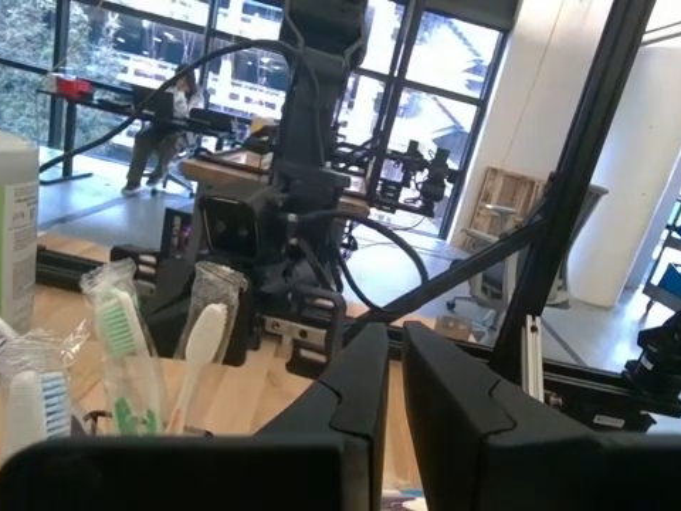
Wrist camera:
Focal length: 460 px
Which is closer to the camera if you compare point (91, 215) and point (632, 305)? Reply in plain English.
From the camera's viewpoint, the closer of point (91, 215) and point (632, 305) is point (91, 215).
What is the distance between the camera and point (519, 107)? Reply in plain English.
Point (519, 107) has a depth from the camera of 3.88 m.
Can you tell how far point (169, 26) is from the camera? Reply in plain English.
Along the camera's viewing axis, point (169, 26) is 3.99 m out.
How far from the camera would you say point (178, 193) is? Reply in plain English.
Point (178, 193) sits 4.00 m from the camera.
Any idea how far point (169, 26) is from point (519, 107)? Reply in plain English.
The vector from point (169, 26) to point (519, 107) has a length of 3.09 m.
